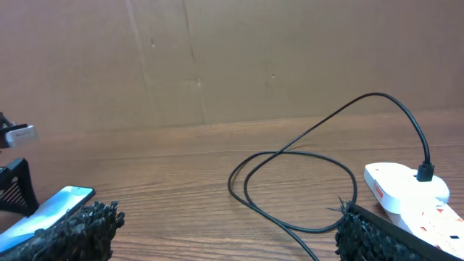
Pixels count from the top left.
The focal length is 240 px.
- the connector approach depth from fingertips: 16.8 centimeters
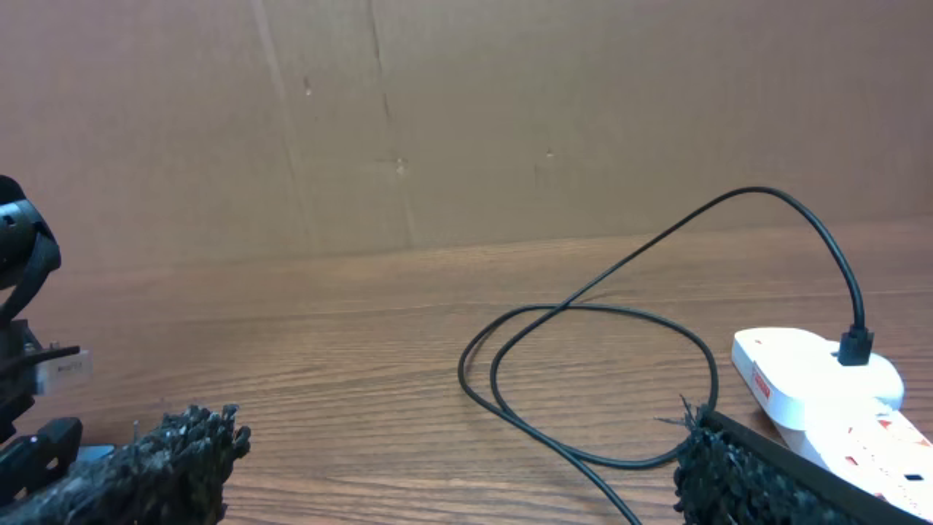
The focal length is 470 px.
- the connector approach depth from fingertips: 16.8 centimeters
